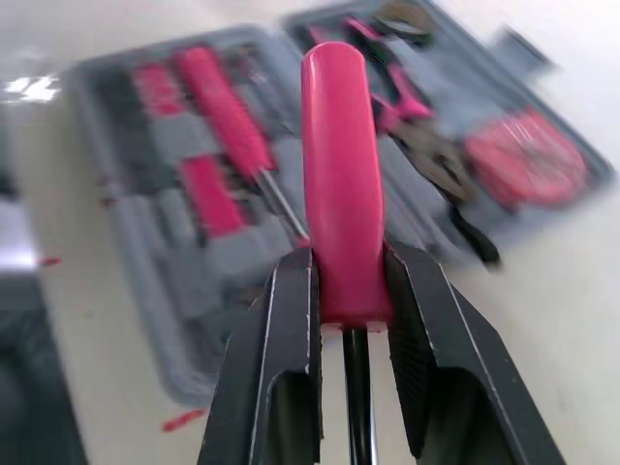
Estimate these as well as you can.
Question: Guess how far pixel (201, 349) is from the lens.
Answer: From where the picture was taken, pixel (201, 349) is about 14.6cm away.

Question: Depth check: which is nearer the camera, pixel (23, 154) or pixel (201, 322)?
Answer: In the comparison between pixel (23, 154) and pixel (201, 322), the closer to the camera is pixel (201, 322).

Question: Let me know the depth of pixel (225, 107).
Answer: From where the picture was taken, pixel (225, 107) is about 19.9cm away.

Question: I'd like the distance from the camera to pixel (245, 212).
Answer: From the look of it, pixel (245, 212) is 16.9cm from the camera.

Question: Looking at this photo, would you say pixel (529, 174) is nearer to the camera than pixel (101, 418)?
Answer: No

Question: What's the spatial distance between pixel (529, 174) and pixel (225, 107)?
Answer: Measured in 3D, the distance from pixel (529, 174) to pixel (225, 107) is 16.2cm.

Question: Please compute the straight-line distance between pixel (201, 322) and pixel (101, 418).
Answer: Taking depth into account, pixel (201, 322) and pixel (101, 418) are 5.0cm apart.

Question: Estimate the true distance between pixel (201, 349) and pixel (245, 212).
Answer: The actual distance between pixel (201, 349) and pixel (245, 212) is close to 6.0cm.

